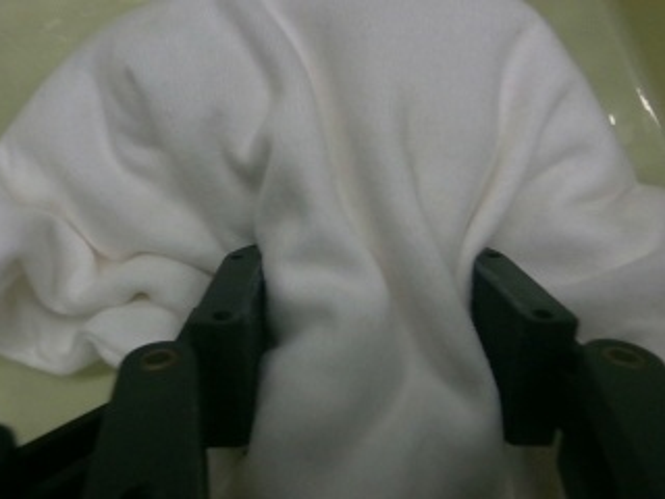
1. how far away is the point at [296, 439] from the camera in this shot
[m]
0.077
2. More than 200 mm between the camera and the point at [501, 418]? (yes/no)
no
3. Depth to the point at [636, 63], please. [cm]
11.9
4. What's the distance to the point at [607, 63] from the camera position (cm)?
12.1
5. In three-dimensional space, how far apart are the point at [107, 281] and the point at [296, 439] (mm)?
53
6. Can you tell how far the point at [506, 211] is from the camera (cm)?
9.5
